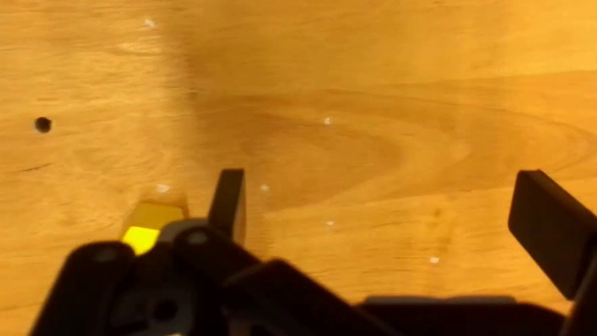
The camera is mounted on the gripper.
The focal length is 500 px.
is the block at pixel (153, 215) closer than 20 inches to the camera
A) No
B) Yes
B)
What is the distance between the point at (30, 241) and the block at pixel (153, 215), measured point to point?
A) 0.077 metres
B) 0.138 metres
A)
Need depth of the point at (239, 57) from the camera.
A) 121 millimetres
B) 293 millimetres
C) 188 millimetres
B)
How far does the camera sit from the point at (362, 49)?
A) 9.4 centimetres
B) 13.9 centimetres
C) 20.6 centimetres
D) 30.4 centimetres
D)
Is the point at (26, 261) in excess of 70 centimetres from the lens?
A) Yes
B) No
B)
